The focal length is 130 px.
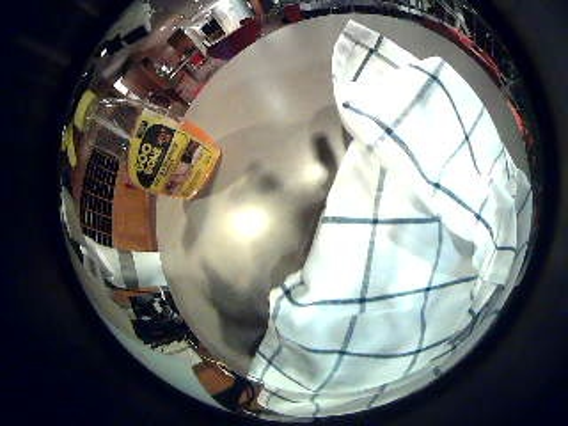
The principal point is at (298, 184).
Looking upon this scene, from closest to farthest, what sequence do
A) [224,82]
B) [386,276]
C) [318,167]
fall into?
1. [386,276]
2. [318,167]
3. [224,82]

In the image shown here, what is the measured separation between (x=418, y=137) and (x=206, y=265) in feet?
0.748

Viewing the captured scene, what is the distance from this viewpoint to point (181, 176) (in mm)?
114

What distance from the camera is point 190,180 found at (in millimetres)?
126

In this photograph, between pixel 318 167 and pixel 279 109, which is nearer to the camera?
pixel 318 167

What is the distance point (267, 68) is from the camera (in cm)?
18.4

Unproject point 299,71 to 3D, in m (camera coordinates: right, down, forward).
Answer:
(-0.005, -0.149, 0.156)

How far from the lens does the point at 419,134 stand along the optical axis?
64 millimetres

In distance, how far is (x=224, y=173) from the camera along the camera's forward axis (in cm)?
14.1

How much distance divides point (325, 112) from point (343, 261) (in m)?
0.128

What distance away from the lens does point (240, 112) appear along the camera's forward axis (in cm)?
16.4

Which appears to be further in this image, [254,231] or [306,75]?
[306,75]

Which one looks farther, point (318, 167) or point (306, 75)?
point (306, 75)

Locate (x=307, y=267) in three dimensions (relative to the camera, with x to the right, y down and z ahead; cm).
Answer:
(0.3, 5.3, 7.0)

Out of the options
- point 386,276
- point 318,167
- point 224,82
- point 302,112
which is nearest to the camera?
point 386,276

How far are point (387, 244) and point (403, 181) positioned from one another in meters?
0.043

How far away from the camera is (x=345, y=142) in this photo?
0.110 m

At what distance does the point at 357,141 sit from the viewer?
3.29 inches

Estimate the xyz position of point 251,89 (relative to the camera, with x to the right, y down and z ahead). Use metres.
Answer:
(-0.080, -0.137, 0.175)

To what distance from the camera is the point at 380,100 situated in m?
0.076

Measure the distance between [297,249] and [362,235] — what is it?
0.167 feet

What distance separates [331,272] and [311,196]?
2.25 inches

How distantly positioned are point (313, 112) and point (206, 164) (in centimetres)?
13.4
